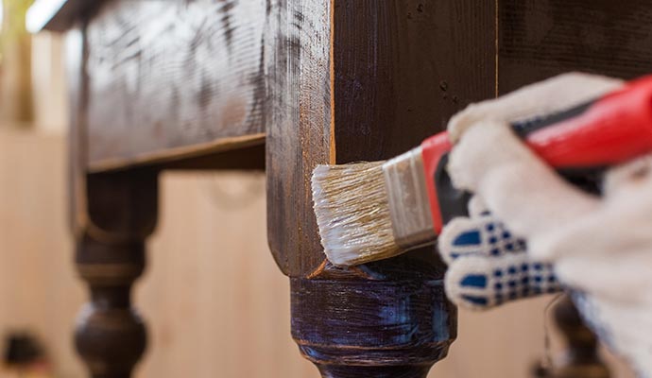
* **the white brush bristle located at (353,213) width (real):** 2.1 inches
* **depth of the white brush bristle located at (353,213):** 25.3 inches
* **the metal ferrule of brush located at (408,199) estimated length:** 1.8 inches
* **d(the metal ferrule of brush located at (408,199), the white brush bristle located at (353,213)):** 2.1 inches
